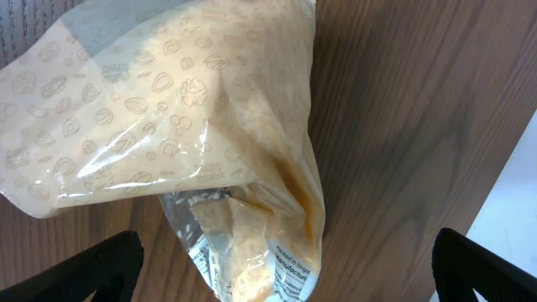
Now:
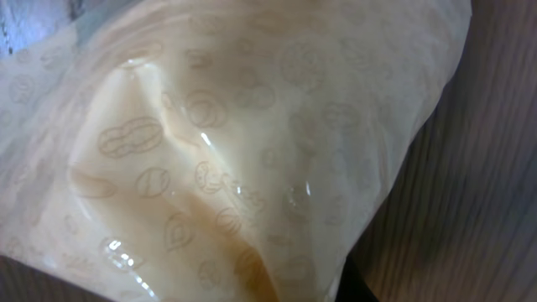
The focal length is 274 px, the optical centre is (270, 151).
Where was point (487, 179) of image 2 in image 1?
[366, 154]
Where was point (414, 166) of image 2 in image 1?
[321, 135]
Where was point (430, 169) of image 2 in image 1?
[331, 140]
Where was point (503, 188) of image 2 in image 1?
[376, 163]
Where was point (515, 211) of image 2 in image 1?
[382, 181]
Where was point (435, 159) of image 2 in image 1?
[336, 134]
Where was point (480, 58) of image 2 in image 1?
[369, 74]
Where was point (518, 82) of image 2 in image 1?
[390, 94]
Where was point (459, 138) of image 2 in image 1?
[352, 123]
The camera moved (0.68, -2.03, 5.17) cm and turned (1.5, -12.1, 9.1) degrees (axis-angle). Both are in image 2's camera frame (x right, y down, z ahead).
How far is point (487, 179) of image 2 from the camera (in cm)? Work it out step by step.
Same point in image 1: (366, 154)
Lens distortion: small
With the camera's turn undone = (366, 154) rotated by (-1.5, 12.1, -9.1) degrees = (437, 140)
Shift in x = 437 - 487 = -50 px
Pixels from centre = 437 - 270 = 167 px
Depth = (focal length * move right - pixels from centre * move ahead) / shift = (274 * 0.68 - 167 * 5.17) / (-50) = (186.32 - 863.39) / (-50) = -677.07 / (-50) = 13.5 cm
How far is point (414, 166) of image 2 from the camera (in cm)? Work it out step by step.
Same point in image 1: (321, 135)
Lens distortion: small
With the camera's turn undone = (321, 135) rotated by (-1.5, 12.1, -9.1) degrees = (381, 128)
Shift in y = 128 - 166 = -38 px
Pixels from centre = 128 - 151 = -23 px
Depth = (focal length * move down - pixels from centre * move ahead) / shift = (274 * (-2.03) - (-23) * 5.17) / (-38) = (-556.22 - (-118.91)) / (-38) = -437.31 / (-38) = 11.5 cm
